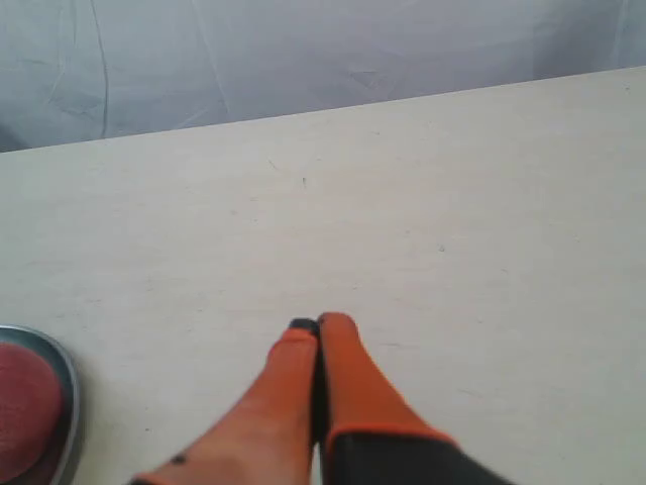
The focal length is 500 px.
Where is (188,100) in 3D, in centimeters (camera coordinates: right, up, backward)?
(-21.6, 19.7, -80.8)

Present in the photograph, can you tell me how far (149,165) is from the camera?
0.624m

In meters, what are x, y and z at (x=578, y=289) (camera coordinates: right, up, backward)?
(0.177, -0.046, -0.345)

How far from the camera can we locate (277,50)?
73.4 centimetres

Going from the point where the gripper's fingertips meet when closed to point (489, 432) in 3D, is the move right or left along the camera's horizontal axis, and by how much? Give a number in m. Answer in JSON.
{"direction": "right", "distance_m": 0.092}

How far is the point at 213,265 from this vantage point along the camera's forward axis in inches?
17.07

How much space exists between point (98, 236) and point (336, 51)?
422 mm

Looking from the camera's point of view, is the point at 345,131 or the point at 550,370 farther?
the point at 345,131

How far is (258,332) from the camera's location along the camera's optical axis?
35.9 cm

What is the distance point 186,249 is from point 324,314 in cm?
17.4

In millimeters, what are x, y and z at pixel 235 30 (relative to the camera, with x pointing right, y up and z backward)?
(-124, 276, -722)

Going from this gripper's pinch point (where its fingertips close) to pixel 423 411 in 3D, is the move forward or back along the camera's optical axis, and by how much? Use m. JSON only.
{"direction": "forward", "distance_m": 0.169}

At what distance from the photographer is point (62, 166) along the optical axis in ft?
2.195

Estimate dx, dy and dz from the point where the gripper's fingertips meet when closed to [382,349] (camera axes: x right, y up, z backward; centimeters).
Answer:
(4.1, -5.2, -21.0)

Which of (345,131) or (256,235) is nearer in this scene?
(256,235)

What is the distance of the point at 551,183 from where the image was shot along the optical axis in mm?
448

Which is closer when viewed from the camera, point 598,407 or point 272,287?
point 598,407

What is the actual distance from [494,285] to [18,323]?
380 mm

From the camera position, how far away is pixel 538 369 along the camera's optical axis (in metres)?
0.299

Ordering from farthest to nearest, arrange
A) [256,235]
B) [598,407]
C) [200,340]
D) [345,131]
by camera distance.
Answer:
[345,131]
[256,235]
[200,340]
[598,407]

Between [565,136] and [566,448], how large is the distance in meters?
0.344

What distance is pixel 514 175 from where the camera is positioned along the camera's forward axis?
46.9 cm

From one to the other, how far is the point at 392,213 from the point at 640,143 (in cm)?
24.8

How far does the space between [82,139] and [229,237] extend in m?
0.559

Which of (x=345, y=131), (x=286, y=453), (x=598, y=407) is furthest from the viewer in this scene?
(x=345, y=131)

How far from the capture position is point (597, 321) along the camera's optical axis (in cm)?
32.1

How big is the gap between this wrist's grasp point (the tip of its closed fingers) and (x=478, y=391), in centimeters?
20.8
